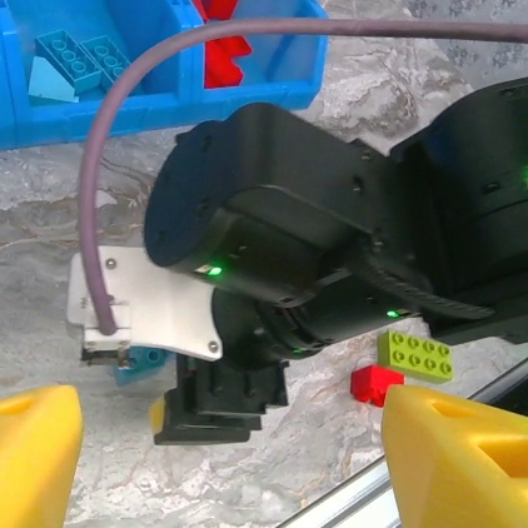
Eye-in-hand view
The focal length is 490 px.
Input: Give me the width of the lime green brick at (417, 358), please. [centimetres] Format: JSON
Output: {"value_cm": 3}
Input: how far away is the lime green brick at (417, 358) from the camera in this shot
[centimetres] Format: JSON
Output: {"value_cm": 43}
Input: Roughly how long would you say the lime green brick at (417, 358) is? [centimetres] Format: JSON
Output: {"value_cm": 7}
